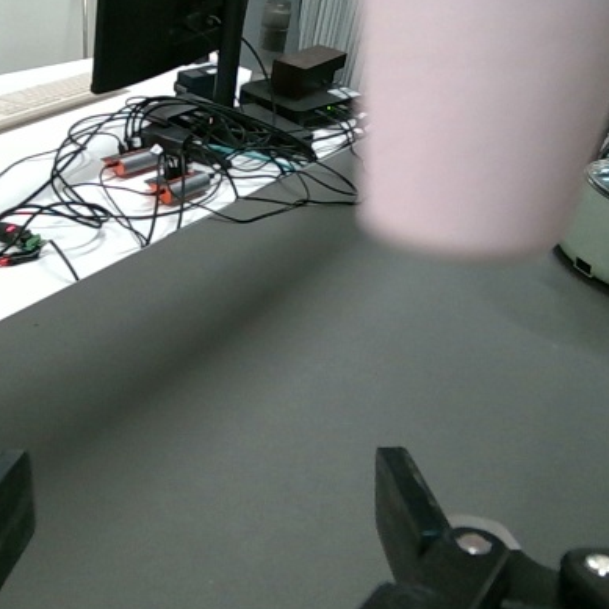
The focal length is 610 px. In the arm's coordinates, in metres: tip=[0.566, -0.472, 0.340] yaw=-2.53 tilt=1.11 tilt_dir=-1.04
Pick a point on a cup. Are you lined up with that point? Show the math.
Cup: at (506, 7)
Going straight down, the gripper lands: below the image
Offset right in the image ≈ 0.061 m
Offset up in the image ≈ 0.056 m
Image right, in the arm's axes = (cos(yaw), sin(yaw)) = (cos(-2.53), sin(-2.53)) = (-0.819, -0.574)
Image up, in the arm's axes = (-sin(yaw), cos(yaw)) = (0.574, -0.819)
Move = offset right × image right + offset up × image up = 0.061 × (-0.819, -0.574) + 0.056 × (0.574, -0.819) = (-0.018, -0.081) m
New position = tip + move = (0.566, -0.472) + (-0.018, -0.081) = (0.548, -0.553) m
Distance to move = √((-0.018)² + (-0.081)²) = 0.083 m
Lined up (within 0.02 m)? 0.083 ≥ 0.02, so no
